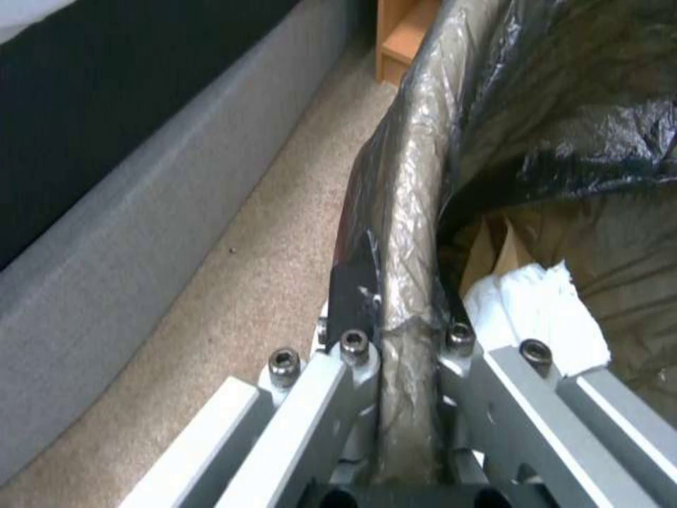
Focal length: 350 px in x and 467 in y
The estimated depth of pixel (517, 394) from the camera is 2.8 inches.
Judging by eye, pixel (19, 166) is 12.3 inches from the camera.
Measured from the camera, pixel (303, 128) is 27.1 inches away.
